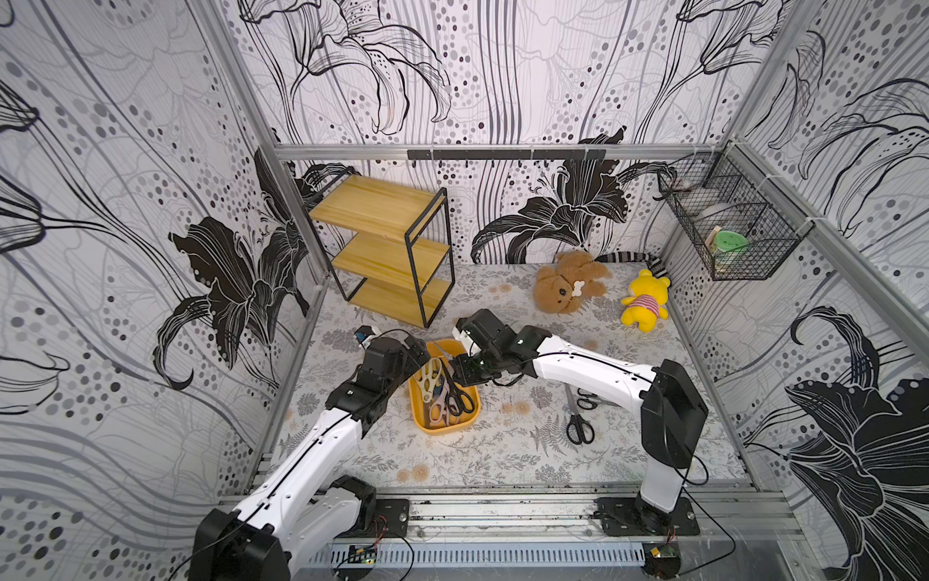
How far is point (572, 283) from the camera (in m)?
1.061
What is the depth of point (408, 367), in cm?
74.0
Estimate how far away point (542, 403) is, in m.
0.923
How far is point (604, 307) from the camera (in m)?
1.120
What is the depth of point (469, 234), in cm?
118.3
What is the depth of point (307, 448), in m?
0.492
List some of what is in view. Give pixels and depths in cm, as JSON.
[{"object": "wooden three-tier shelf", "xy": [382, 239], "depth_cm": 81.3}, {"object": "brown teddy bear", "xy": [560, 289], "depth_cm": 103.3}, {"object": "black scissors", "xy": [578, 430], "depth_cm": 87.3}, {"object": "yellow plush bear", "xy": [650, 294], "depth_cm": 105.1}]
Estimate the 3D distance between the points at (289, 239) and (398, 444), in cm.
67.0
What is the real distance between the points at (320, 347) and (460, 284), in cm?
47.1
